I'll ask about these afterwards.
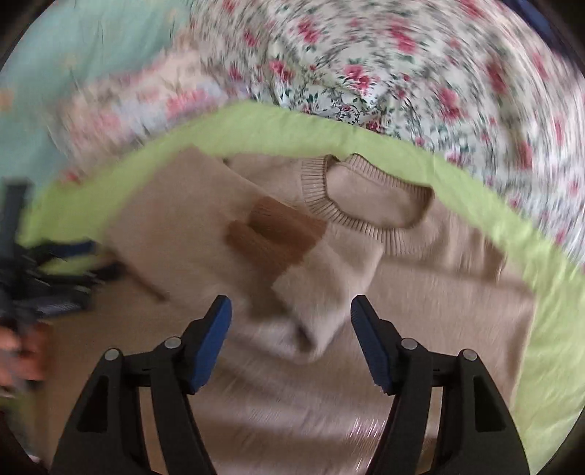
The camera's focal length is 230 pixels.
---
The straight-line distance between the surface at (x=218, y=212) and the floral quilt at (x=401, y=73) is 32.5 centimeters.
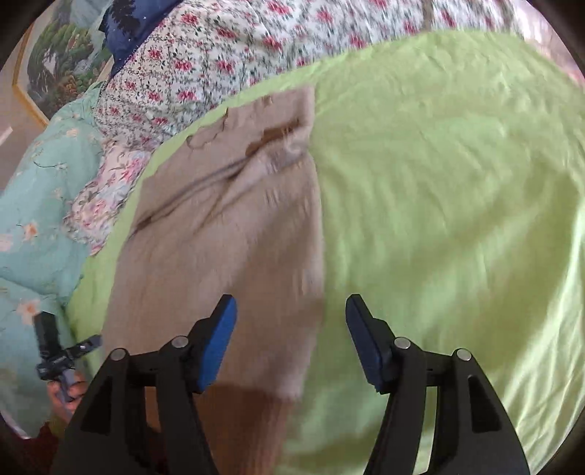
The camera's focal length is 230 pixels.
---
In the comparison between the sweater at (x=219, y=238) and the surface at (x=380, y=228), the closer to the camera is the surface at (x=380, y=228).
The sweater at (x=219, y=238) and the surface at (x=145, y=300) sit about 15.8 centimeters from each other.
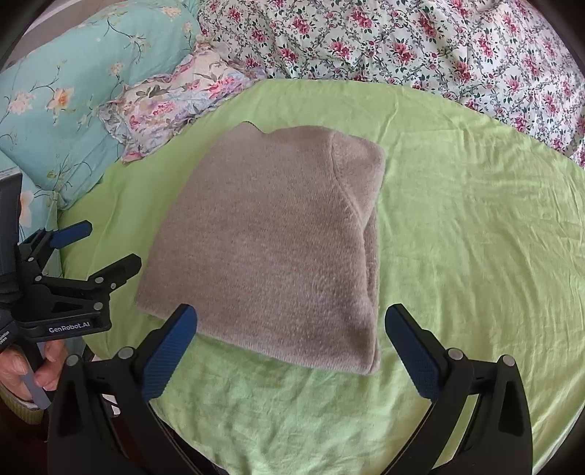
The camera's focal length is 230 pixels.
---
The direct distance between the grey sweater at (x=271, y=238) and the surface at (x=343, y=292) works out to 7.3 centimeters.
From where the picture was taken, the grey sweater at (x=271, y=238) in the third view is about 18.4 centimeters away.
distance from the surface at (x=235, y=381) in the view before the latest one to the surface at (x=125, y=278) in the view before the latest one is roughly 33.4 centimeters
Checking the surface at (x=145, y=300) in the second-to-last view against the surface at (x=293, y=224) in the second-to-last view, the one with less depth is the surface at (x=293, y=224) in the second-to-last view.
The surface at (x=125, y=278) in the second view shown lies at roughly 33.9 centimeters from the camera.
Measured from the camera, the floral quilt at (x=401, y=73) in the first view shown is 23.4 centimeters away.
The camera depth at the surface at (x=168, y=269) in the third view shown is 19.5 centimeters.
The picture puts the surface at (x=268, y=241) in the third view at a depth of 18.3 centimeters.
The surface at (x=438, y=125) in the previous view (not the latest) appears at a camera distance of 16.7 centimeters.
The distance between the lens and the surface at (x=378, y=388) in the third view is 14.6 centimeters.
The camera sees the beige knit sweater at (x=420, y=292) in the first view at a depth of 16.4 centimeters.
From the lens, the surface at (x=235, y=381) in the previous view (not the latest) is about 14.4 centimeters away.
